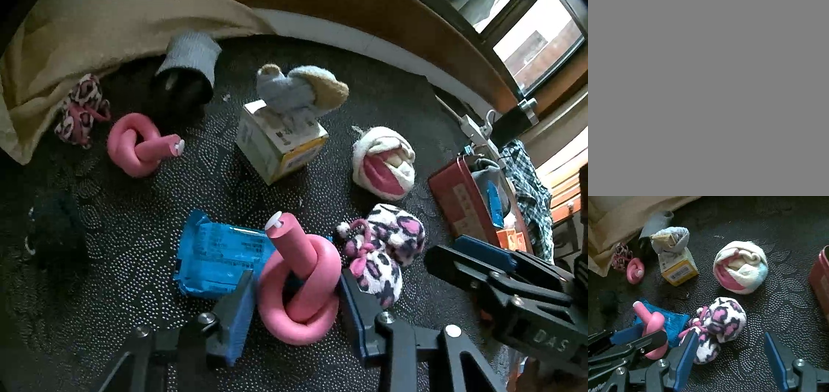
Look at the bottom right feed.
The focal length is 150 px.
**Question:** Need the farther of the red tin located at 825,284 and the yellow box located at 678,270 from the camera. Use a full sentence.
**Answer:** Between the red tin located at 825,284 and the yellow box located at 678,270, the object deeper in the scene is the yellow box.

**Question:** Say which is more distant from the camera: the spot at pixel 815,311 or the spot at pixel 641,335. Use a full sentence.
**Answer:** Comparing the spot at pixel 641,335 and the spot at pixel 815,311, the more distant object is the spot at pixel 641,335.

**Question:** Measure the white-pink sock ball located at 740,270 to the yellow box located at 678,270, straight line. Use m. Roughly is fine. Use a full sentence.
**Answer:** The straight-line distance between the white-pink sock ball located at 740,270 and the yellow box located at 678,270 is 0.09 m.

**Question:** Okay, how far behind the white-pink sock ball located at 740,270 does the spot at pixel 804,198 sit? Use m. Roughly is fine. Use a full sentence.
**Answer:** Relative to the white-pink sock ball located at 740,270, the spot at pixel 804,198 is further back by 0.06 m.

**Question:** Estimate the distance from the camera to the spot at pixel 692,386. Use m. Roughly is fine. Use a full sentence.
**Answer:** From the lens, the spot at pixel 692,386 is about 0.17 m away.

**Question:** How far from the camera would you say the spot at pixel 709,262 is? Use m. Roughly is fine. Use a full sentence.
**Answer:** The camera depth at the spot at pixel 709,262 is 0.24 m.

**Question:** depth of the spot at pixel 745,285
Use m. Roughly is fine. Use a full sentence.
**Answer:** The estimated depth of the spot at pixel 745,285 from the camera is 0.17 m.

